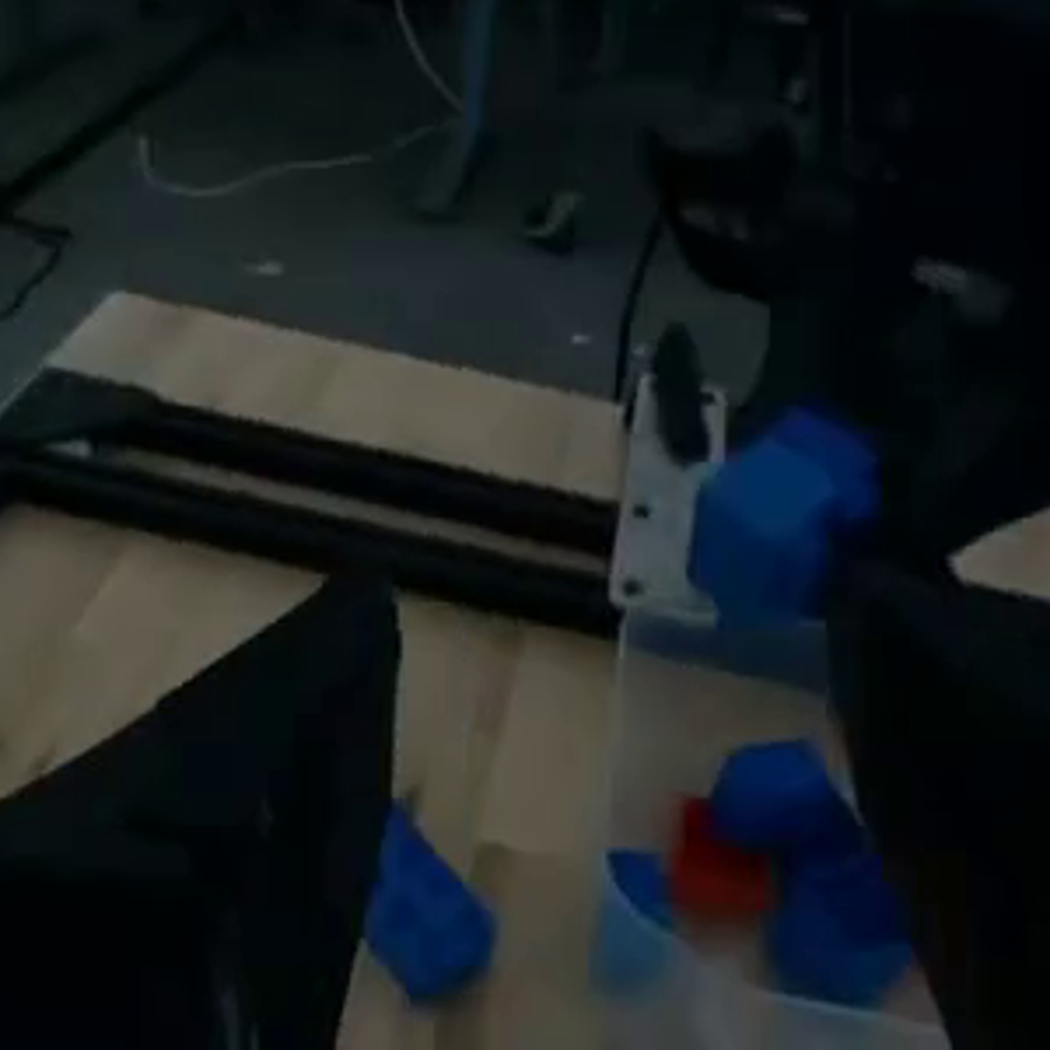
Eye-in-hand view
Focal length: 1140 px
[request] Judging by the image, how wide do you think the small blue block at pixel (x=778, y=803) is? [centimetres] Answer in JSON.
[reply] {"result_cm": 4.1}
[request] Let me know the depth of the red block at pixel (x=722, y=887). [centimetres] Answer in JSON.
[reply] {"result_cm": 39.8}
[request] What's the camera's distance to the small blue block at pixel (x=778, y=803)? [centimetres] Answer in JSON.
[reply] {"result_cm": 38.9}
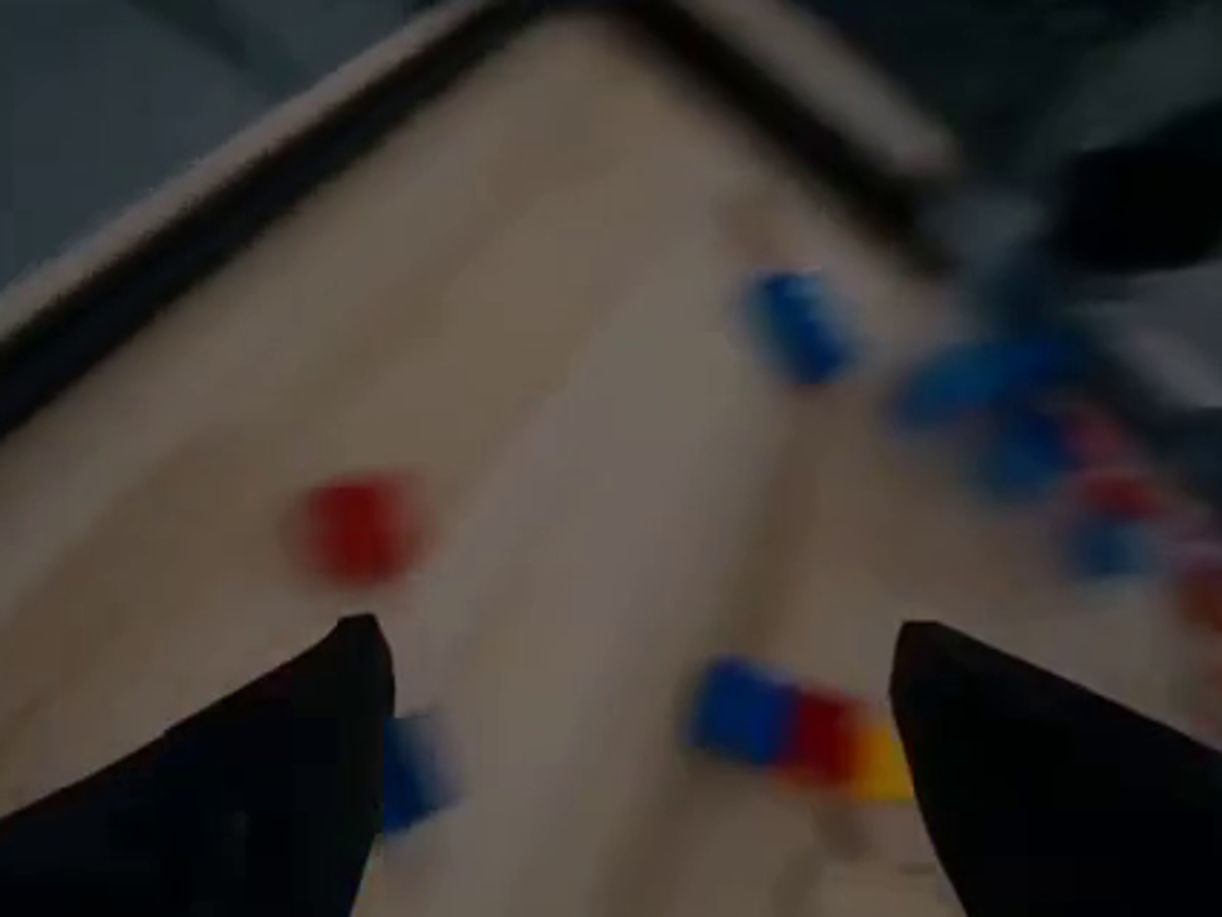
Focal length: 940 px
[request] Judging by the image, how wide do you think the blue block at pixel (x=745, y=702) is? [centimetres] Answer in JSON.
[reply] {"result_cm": 3.6}
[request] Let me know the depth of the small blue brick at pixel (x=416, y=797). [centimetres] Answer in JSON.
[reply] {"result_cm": 28.8}
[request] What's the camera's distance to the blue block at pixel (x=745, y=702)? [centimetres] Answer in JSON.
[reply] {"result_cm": 35.8}
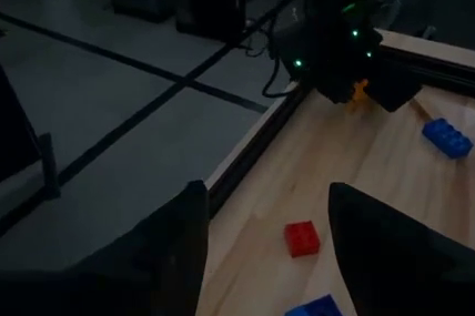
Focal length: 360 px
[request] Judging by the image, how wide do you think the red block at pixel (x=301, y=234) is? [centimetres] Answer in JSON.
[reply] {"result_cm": 3.3}
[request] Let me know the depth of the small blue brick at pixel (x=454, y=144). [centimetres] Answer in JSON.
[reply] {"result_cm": 51.4}
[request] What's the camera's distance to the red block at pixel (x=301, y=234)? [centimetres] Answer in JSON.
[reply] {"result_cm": 40.1}
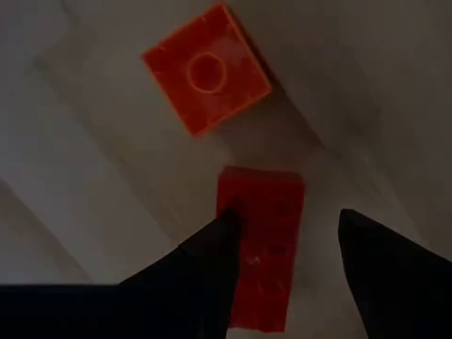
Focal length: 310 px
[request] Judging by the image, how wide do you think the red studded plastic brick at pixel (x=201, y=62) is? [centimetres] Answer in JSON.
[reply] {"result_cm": 3.0}
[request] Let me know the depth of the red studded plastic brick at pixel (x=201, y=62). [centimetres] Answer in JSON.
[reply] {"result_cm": 9.7}
